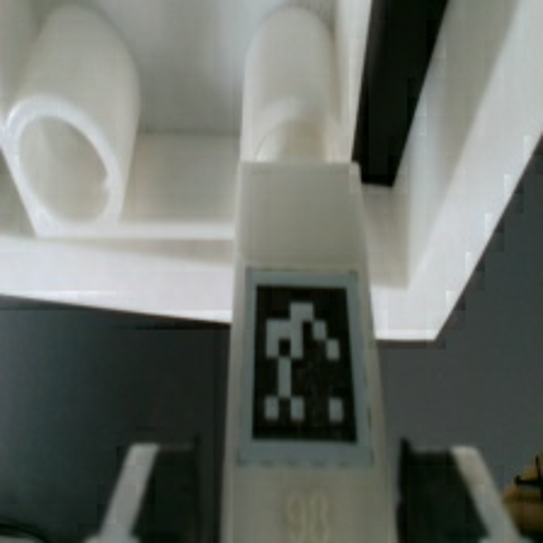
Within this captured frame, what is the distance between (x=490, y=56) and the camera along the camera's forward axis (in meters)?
0.095

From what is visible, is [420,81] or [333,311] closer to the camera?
[333,311]

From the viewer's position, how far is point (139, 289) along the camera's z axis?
0.134m

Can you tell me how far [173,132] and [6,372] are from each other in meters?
0.159

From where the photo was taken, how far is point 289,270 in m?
0.074

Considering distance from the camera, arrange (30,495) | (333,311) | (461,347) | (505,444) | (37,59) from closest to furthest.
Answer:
(333,311) → (37,59) → (461,347) → (505,444) → (30,495)

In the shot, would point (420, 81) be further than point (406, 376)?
No

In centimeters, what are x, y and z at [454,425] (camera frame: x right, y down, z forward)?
(11.7, 5.8, 25.2)

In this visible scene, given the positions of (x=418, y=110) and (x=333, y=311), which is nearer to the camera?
(x=333, y=311)

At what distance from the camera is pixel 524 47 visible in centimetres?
9.1

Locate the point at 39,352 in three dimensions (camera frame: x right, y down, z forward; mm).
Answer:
(-129, 26, 211)

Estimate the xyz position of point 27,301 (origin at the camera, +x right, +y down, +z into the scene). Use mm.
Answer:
(-121, 10, 189)

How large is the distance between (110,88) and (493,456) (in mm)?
283

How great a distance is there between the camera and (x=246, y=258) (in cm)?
7.4

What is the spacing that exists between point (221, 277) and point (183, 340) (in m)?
0.083

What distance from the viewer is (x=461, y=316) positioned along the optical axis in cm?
19.6

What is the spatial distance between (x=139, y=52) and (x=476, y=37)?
0.096 meters

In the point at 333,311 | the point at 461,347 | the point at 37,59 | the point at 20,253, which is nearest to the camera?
the point at 333,311

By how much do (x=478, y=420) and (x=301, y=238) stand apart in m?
0.223

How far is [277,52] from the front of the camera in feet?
0.348

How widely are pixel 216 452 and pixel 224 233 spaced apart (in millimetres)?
171

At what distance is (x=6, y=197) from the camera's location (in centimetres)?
12.7

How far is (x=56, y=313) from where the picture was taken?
0.635 ft
